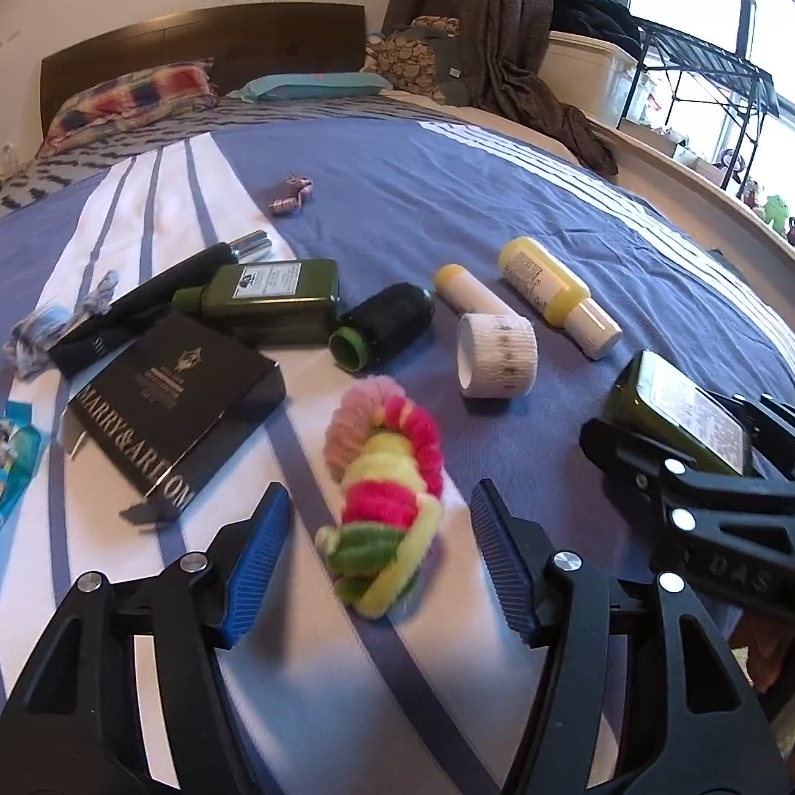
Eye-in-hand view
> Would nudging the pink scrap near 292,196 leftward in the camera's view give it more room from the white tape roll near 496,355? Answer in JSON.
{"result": "yes"}
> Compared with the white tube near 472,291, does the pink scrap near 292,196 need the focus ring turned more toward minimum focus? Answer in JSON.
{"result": "no"}
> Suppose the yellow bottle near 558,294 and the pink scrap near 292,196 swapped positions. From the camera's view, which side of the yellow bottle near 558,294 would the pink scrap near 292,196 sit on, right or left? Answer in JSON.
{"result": "right"}
